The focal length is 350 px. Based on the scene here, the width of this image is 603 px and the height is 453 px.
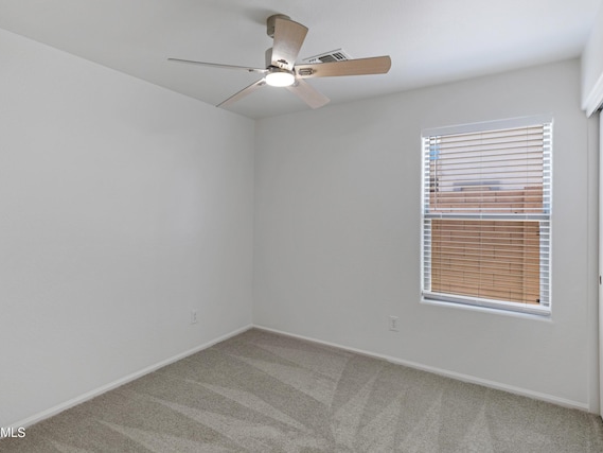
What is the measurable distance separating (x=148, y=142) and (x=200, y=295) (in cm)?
156

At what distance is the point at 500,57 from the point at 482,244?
1432 mm

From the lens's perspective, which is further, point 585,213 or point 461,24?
point 585,213

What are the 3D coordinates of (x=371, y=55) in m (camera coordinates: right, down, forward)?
(0.49, -1.19, 2.49)

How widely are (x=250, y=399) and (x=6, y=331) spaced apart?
1.68 m

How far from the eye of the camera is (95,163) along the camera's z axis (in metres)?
2.63

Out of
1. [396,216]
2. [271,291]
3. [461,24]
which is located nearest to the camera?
[461,24]

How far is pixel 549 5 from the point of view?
193 cm

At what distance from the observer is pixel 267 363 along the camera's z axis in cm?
327

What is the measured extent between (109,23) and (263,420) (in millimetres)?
2692

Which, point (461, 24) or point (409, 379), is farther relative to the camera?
point (409, 379)

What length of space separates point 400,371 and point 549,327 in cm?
120

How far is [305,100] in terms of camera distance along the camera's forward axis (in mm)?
2493

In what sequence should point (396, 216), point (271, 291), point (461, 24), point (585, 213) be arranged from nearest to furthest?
point (461, 24), point (585, 213), point (396, 216), point (271, 291)

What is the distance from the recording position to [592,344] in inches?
101

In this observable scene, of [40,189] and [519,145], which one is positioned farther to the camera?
[519,145]

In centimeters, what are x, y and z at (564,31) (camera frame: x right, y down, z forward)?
(159, -118, 220)

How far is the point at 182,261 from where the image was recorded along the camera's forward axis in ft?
11.0

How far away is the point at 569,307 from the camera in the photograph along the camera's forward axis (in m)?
2.64

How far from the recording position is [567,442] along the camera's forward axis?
2232 mm

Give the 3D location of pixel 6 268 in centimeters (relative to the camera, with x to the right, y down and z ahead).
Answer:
(-186, 27, 216)

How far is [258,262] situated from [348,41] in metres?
2.66

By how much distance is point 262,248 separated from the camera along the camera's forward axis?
418 centimetres
